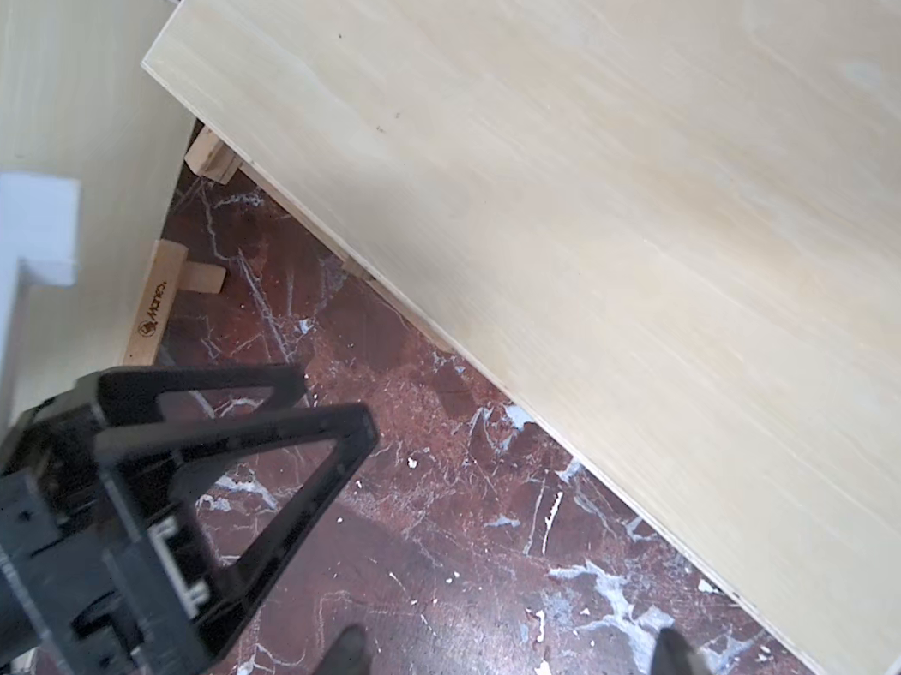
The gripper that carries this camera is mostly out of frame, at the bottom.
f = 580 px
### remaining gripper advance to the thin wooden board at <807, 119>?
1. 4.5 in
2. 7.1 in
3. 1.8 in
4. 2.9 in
2

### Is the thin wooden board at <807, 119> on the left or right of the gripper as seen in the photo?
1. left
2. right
2

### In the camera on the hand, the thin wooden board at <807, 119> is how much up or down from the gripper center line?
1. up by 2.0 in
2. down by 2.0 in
1

